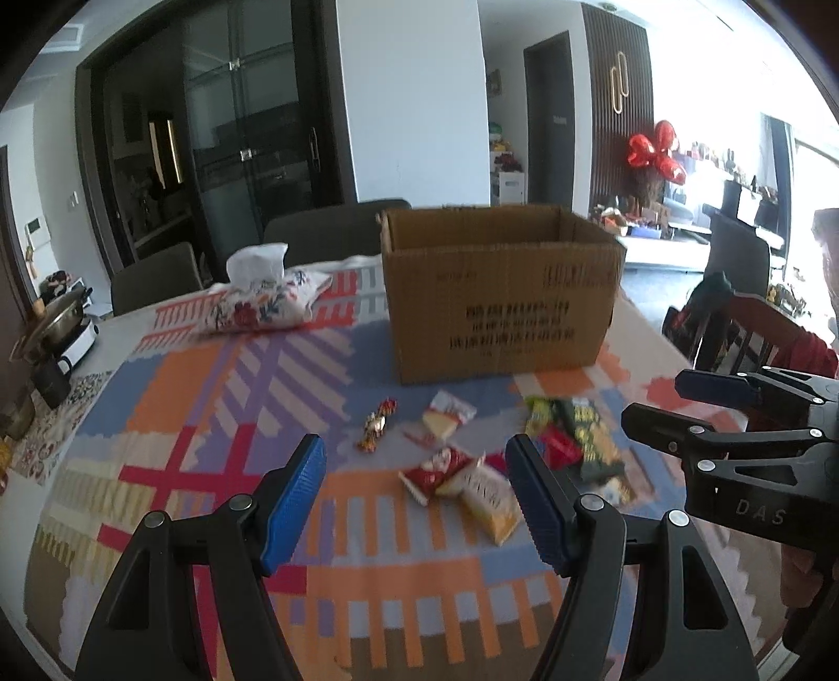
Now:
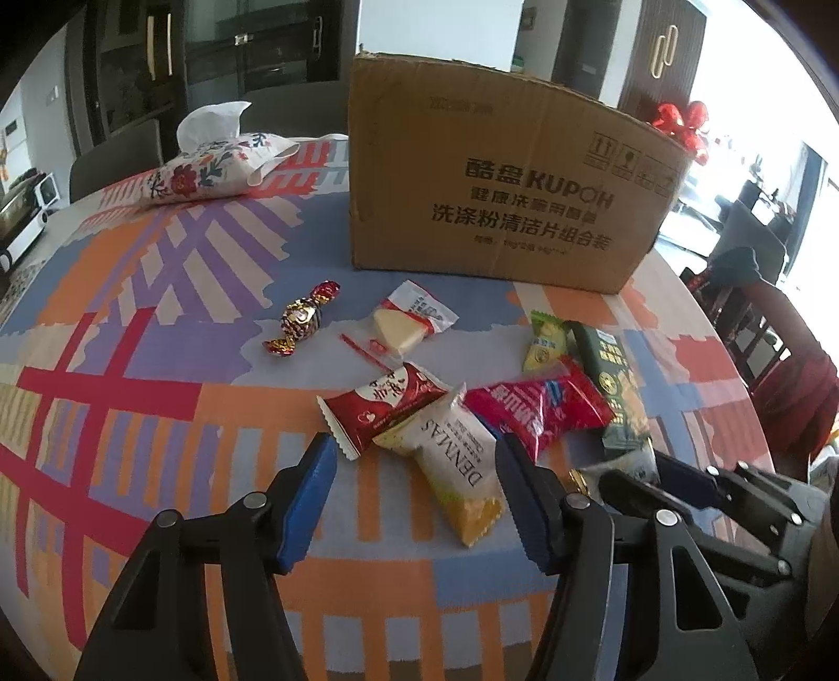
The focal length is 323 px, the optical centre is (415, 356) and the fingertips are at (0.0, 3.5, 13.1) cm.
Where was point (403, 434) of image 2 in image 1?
[451, 485]
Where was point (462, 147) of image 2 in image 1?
[461, 301]
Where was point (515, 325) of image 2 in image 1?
[516, 407]
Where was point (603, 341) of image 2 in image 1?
[578, 406]
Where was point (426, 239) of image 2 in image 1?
[448, 361]
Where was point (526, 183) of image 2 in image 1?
[506, 313]
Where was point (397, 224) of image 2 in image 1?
[428, 355]
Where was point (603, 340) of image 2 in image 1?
[578, 406]
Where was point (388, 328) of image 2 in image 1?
[433, 425]
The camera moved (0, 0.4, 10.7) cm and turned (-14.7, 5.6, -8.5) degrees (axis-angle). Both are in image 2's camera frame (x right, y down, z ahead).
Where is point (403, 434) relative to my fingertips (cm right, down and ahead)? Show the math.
Same point in image 1: (451, 485)
Lens distortion: too large to triangulate
Estimated depth ≈ 13.2 cm
Right of the camera = (x − centre x) × depth / focal length = (403 − 415) × 13.2 / 323 = -0.5 cm
Down from the camera = (y − centre y) × depth / focal length = (434 − 356) × 13.2 / 323 = 3.2 cm
Offset = (right, down, depth) − fingertips = (-0.5, 3.2, 13.2) − (0.0, 3.5, 13.1) = (-0.5, -0.3, 0.1) cm
Between the fingers? yes
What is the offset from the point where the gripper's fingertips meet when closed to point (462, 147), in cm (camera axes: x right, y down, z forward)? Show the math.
Same point in image 1: (461, 301)
Lens distortion: too large to triangulate
Estimated depth ≈ 14.7 cm
Right of the camera ≈ 2.5 cm
Down from the camera ≈ -11.3 cm
Offset = (right, down, depth) − fingertips = (2.5, -11.3, 14.7) − (0.0, 3.5, 13.1) = (2.5, -14.8, 1.6) cm
Between the fingers? no
